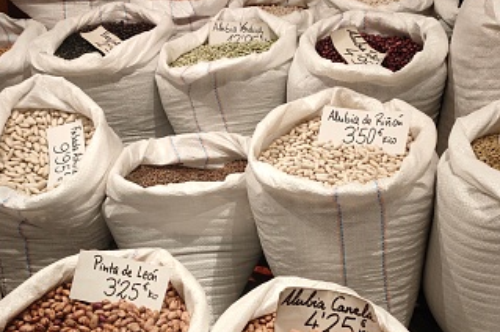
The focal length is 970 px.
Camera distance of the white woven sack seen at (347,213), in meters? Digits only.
1.604
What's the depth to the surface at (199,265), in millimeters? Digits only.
1854
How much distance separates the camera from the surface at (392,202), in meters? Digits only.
1.621
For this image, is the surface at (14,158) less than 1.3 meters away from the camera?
Nope.
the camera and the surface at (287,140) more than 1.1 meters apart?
Yep.
